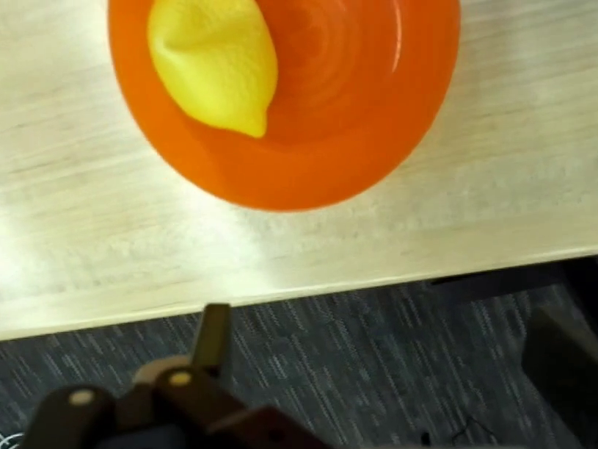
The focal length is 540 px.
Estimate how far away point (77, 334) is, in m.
1.642
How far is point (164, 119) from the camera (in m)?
0.204
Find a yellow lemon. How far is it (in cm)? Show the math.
Location: (214, 65)
Edge pixels: (155, 69), (277, 69)
Span in pixels = 277 - 155 = 122 px
Real span ≈ 4.4 cm
Depth = focal length × real span / span in pixels = 540 × 4.4 / 122 = 19.5 cm
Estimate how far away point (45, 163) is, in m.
0.271
